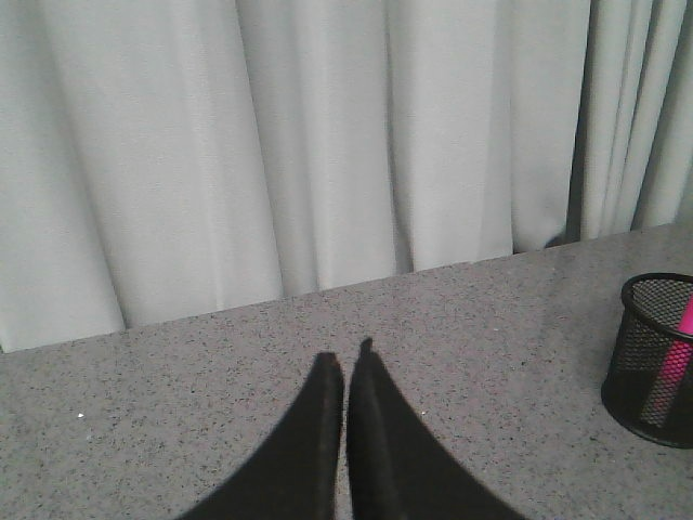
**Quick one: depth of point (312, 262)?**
23.0 inches

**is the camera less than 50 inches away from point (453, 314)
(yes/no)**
yes

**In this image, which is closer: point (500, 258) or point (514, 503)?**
point (514, 503)

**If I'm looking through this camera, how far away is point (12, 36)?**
15.7 inches

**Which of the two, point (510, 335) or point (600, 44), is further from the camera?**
point (600, 44)

